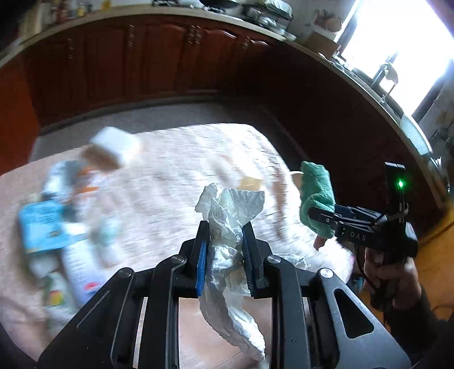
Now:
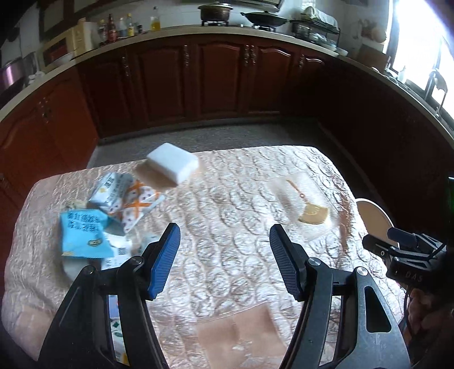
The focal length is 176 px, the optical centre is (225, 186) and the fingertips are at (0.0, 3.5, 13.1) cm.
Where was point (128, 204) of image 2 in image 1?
[78, 190]
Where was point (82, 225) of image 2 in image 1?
[40, 219]
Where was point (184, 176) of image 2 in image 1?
[127, 158]
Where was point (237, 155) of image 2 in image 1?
[176, 134]
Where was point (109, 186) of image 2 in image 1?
[60, 176]
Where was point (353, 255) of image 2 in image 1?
[289, 220]
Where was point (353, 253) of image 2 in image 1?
[290, 218]
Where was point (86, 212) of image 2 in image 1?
[41, 205]
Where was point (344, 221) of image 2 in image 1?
[278, 190]
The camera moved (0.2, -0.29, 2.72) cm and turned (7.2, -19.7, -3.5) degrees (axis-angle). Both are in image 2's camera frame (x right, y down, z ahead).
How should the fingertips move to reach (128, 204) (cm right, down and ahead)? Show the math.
Same point in image 1: (78, 190)
Lens distortion: too large to triangulate
Estimated depth: about 24.9 cm
Right of the camera: about -15.3 cm
Down from the camera: about 2.9 cm
Offset = (right, down, depth) - fingertips = (-15.3, 2.9, 24.9) - (0.0, 3.5, 13.1) = (-15.3, -0.6, 11.8) cm
Between the fingers? no
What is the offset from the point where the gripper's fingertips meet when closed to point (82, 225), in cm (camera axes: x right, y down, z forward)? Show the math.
Same point in image 1: (40, 219)
Lens distortion: too large to triangulate
Estimated depth: about 18.2 cm
Right of the camera: about -20.1 cm
Down from the camera: about 5.6 cm
Offset = (right, down, depth) - fingertips = (-20.1, 5.6, 18.2) - (0.0, 3.5, 13.1) = (-20.1, 2.1, 5.1) cm
Between the fingers? no
